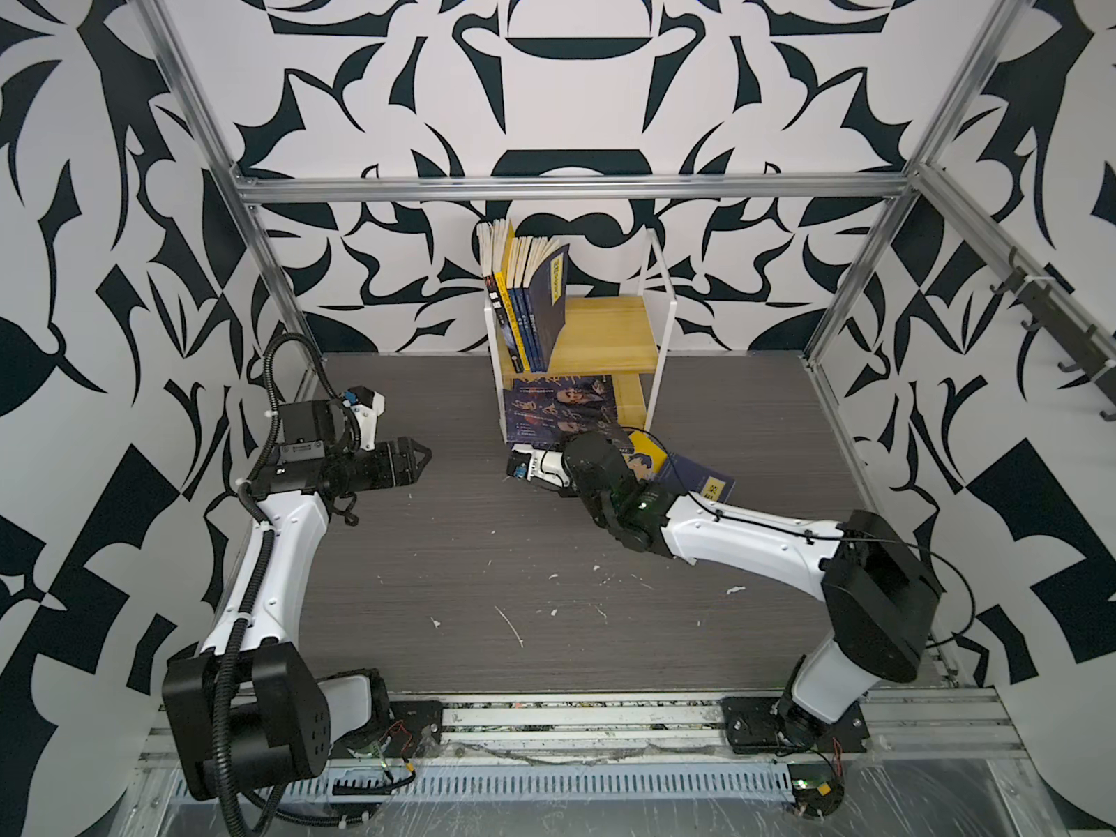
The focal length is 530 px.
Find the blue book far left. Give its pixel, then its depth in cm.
(527, 266), 82.0 cm
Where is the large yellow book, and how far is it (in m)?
(502, 276), 0.785 m
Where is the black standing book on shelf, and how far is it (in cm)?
(489, 257), 79.2 cm
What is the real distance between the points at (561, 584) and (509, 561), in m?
0.099
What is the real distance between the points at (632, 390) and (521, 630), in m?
0.534
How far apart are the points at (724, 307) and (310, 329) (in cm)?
95.2
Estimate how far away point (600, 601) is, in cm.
87.6
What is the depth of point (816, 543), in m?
0.493
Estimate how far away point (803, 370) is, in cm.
124.1
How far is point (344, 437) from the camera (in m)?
0.714
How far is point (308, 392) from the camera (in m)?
1.241
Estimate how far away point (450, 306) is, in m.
1.181
